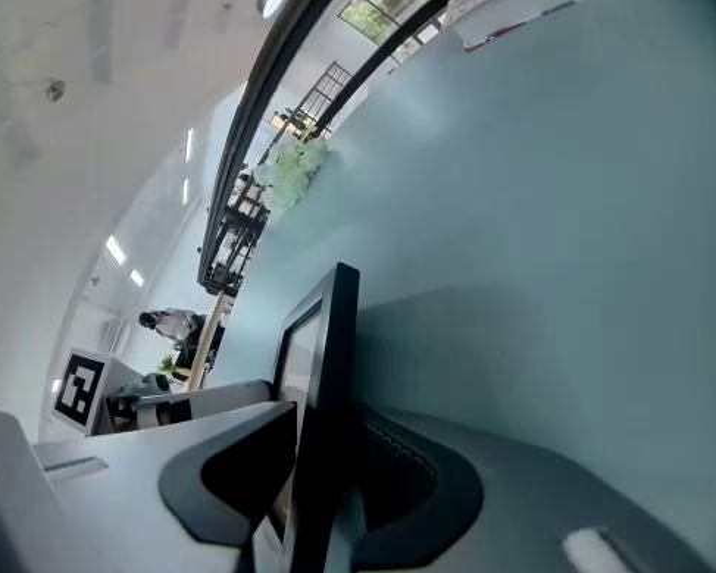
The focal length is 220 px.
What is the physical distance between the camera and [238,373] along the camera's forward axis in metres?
0.294

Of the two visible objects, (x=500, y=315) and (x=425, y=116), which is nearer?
(x=500, y=315)

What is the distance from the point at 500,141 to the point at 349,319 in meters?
0.132

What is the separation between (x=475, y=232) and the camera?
0.103 m

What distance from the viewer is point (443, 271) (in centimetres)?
11.0

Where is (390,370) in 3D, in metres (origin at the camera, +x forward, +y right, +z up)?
(0.107, 0.017, -0.042)

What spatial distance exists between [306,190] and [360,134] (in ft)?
0.524

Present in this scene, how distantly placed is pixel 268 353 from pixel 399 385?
0.616 ft

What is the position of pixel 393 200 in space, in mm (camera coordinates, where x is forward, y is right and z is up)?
(169, 28, 67)

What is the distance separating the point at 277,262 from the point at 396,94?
324 mm

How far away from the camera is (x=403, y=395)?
0.096 m

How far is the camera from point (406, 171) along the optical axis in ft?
0.560

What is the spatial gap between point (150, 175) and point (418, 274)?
11.978 feet

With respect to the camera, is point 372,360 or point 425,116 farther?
point 425,116

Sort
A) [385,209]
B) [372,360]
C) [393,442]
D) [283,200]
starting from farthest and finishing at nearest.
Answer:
[283,200]
[385,209]
[372,360]
[393,442]

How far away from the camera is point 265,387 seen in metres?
0.142

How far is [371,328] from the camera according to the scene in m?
0.131

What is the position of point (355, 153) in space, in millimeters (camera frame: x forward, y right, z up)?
(288, 1, 186)

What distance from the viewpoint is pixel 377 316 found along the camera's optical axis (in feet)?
0.431

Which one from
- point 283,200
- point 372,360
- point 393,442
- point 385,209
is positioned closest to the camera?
point 393,442

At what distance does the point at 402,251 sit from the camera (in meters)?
0.139

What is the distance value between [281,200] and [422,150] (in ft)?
1.106

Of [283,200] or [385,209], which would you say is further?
[283,200]
